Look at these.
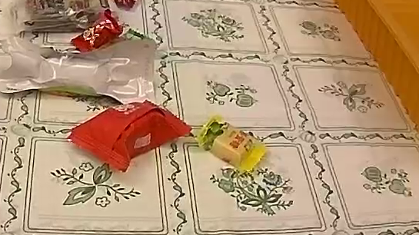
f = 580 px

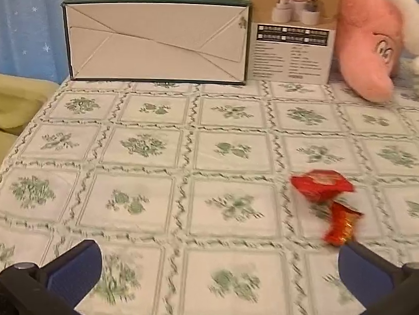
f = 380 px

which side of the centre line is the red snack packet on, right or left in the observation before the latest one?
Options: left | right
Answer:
left
